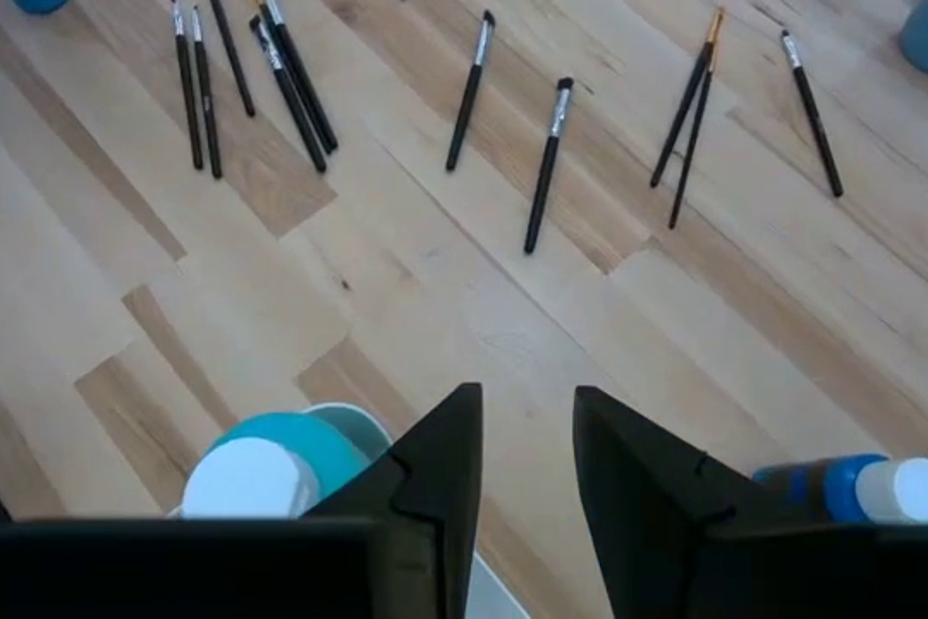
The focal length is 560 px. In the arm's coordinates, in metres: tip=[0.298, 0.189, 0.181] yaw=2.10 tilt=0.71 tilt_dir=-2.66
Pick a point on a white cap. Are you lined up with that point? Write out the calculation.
White cap: at (909, 489)
Spot straight below the gripper: (482, 477)
Offset right in the image ≈ 0.156 m
Offset up in the image ≈ -0.010 m
Image right, in the arm's axes = (cos(yaw), sin(yaw)) = (cos(2.10), sin(2.10)) = (-0.505, 0.863)
Image up, in the arm's axes = (-sin(yaw), cos(yaw)) = (-0.863, -0.505)
Move = offset right × image right + offset up × image up = 0.156 × (-0.505, 0.863) + (-0.010) × (-0.863, -0.505) = (-0.070, 0.140) m
New position = tip + move = (0.298, 0.189) + (-0.070, 0.140) = (0.228, 0.329) m
Length of the move = √((-0.070)² + 0.140²) = 0.157 m
Lined up (within 0.02 m)? 0.157 ≥ 0.02, so no
